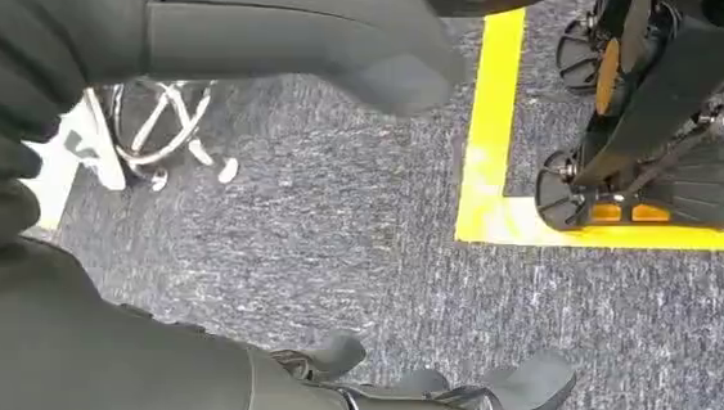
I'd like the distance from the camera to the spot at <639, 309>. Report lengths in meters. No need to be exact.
0.51

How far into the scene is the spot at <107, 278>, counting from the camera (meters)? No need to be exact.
1.02

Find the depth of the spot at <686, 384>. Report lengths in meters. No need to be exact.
0.47

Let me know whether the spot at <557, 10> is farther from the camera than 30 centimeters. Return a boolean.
true

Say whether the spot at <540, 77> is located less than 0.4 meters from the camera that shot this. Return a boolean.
false

